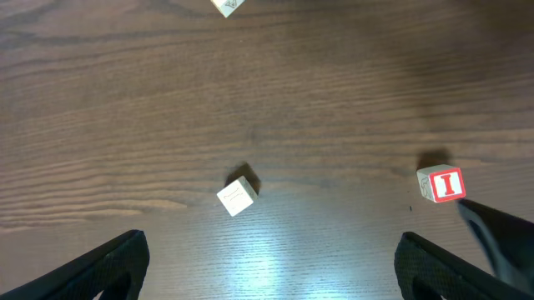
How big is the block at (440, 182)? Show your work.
Real span ~ 3.7 cm
Edges: (437, 165), (445, 201)
Apparent span = sqrt((445 - 437)**2 + (201 - 165)**2) = 37 px
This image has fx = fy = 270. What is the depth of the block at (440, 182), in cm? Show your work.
Depth = focal length * real span / apparent span = 270 * 3.7 / 37 = 27.0 cm
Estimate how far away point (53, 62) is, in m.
0.34
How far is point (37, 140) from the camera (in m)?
0.35
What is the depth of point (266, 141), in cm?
31.3
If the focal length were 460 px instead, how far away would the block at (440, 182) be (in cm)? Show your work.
Depth = focal length * real span / apparent span = 460 * 3.7 / 37 = 46.0 cm
